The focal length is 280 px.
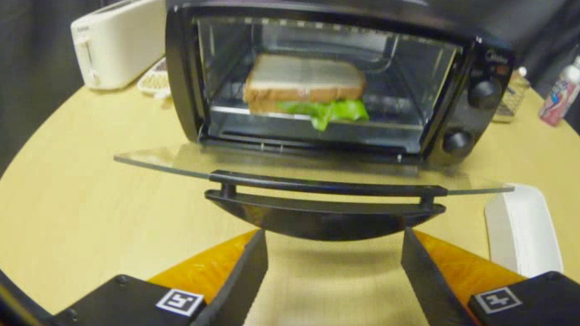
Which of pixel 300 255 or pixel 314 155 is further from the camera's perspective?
pixel 314 155

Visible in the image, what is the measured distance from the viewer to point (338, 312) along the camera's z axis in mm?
203

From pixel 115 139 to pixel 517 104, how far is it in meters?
0.690

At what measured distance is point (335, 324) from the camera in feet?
0.638

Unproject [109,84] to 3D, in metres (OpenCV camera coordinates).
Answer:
(-0.337, -0.142, 0.404)

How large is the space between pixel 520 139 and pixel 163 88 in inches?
24.53

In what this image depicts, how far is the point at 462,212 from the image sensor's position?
26.7 centimetres

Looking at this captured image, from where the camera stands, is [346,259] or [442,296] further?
[346,259]

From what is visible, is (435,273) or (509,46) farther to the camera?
(509,46)

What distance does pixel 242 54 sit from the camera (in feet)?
1.211

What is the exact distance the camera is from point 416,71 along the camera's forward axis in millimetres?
305

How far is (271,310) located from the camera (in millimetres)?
205

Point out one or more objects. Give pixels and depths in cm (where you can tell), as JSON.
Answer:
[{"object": "white oblong tray", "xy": [523, 229], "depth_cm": 22.8}, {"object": "white slot toaster", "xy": [119, 40], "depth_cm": 35.8}, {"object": "small white bottle", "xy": [561, 94], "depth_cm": 35.1}, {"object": "pale wooden counter", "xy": [74, 217]}, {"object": "clear glass door", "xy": [175, 163]}]

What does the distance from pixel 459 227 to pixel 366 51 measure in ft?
1.123

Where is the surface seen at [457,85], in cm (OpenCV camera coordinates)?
(15.7, -8.2, 21.7)

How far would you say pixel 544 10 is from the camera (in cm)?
42.2

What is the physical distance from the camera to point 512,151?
13.45 inches

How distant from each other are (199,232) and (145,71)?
0.401 metres
